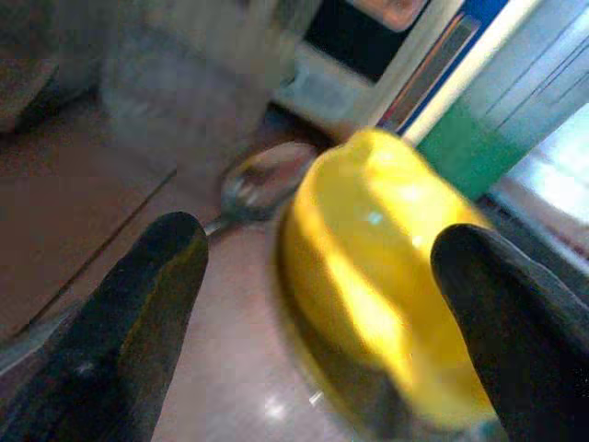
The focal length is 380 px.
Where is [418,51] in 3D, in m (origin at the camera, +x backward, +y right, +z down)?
(-0.207, 0.068, -0.095)

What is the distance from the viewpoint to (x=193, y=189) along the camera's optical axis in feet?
0.655

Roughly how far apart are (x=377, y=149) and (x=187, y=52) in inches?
4.45

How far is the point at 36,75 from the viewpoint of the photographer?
0.474 ft

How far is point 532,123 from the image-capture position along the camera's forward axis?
0.214 metres

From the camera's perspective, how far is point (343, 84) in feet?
0.747

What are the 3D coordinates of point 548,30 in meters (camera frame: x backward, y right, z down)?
(-0.188, 0.128, -0.097)

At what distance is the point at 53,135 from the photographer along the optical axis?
0.180 metres

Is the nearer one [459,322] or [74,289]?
[459,322]

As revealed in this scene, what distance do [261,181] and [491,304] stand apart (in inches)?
5.71

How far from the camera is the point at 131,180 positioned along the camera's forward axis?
18.5 cm

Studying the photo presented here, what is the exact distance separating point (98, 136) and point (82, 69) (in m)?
0.039

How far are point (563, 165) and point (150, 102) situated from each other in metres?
0.430

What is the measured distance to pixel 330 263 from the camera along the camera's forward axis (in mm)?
130

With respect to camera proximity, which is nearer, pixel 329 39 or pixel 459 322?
pixel 459 322

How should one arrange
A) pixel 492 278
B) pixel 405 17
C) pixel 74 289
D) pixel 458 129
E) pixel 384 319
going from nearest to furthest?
pixel 492 278, pixel 384 319, pixel 74 289, pixel 405 17, pixel 458 129

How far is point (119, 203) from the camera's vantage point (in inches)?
6.82

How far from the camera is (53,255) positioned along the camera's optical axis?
0.146 m

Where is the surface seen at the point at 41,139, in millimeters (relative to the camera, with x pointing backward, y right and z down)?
(-176, -121, -39)

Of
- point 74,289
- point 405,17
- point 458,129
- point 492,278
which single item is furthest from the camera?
point 458,129

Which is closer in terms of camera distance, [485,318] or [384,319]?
[485,318]

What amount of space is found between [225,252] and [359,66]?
5.28 inches

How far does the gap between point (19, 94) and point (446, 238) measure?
16.2 cm
